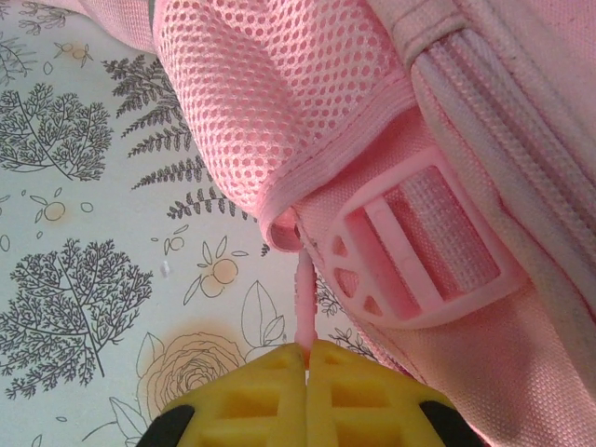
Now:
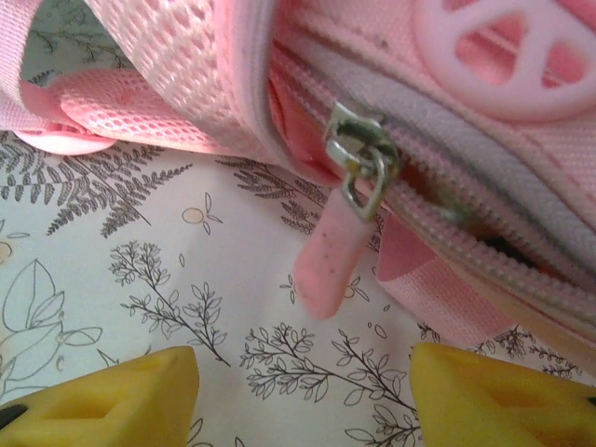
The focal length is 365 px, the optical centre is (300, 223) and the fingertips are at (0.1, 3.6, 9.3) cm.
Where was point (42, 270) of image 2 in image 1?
[263, 292]
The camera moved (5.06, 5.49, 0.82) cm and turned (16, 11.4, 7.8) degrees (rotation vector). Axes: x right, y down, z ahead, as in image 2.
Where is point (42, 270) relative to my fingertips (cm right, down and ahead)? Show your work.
Same point in image 1: (263, 292)
Lens distortion: small
Without the rotation = (263, 292) rotated by (-16, -11.4, -7.8) degrees = (198, 423)
Parallax in x = 198 - 42 = 156 px
Pixels from centre = 198 - 300 = -102 px
Depth = (focal length · move right - pixels from centre · move ahead) / parallax = (365 · 5.06 - (-102) · 0.82) / 156 = (1846.9 - (-83.64)) / 156 = 1930.54 / 156 = 12.4 cm
Right of the camera = (x - centre x) · depth / focal length = (42 - 300) · 12.4 / 365 = -8.8 cm
Down from the camera = (y - centre y) · depth / focal length = (270 - 223) · 12.4 / 365 = 1.6 cm
Offset = (right, down, depth) - fingertips = (-8.8, 1.6, 12.4) - (0.1, 3.6, 9.3) = (-8.9, -2.0, 3.1) cm
Between the fingers? no
